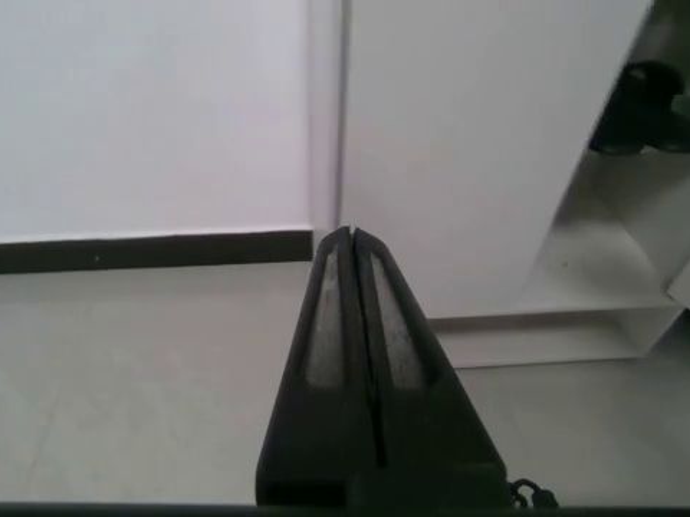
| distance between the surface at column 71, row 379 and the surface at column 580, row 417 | 66 centimetres. |
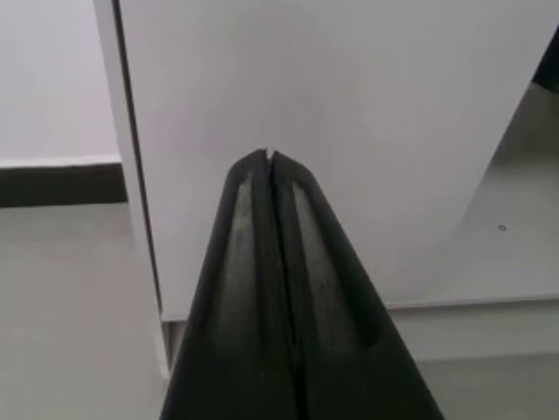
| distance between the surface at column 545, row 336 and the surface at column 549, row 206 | 14 centimetres. |
